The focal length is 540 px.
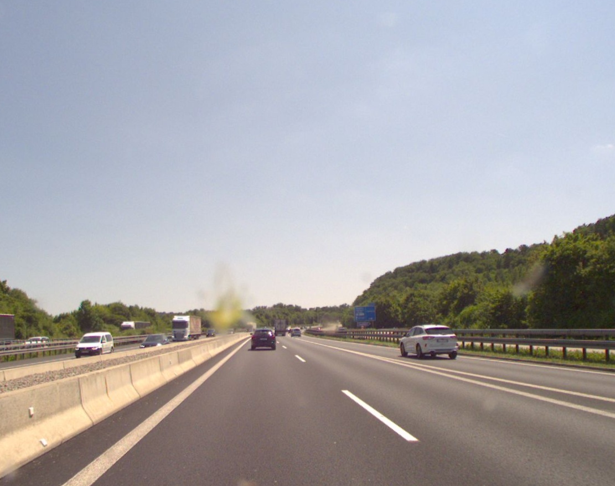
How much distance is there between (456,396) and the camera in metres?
11.9

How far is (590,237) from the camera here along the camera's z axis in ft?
179

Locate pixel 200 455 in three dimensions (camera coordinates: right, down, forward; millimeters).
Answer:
(-1316, 2531, 6099)

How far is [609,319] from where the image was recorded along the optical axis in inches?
1809

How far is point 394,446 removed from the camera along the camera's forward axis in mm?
6725

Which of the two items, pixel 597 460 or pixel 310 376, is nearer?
pixel 597 460

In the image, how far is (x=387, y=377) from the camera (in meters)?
16.5

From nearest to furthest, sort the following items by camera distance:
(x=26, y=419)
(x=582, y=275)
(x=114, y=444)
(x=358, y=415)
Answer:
(x=26, y=419), (x=114, y=444), (x=358, y=415), (x=582, y=275)

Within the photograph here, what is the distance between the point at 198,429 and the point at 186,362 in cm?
1243

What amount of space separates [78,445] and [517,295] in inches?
2695

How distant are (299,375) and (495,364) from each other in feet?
29.9

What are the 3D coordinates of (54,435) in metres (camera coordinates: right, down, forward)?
(-3.43, 2.54, 6.62)

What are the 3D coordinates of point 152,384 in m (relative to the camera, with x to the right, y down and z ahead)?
(-4.06, 3.60, 13.17)

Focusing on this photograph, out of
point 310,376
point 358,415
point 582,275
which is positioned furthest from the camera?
point 582,275

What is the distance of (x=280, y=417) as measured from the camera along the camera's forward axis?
905cm

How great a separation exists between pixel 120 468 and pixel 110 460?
45cm

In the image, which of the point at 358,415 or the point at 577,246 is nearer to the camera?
the point at 358,415

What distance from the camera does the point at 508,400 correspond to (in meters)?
11.5

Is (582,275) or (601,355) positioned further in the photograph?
(582,275)

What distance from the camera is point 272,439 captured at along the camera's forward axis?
23.3ft

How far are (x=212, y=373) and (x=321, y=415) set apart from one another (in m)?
10.1

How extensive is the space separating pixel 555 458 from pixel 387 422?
288cm

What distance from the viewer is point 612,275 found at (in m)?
47.0
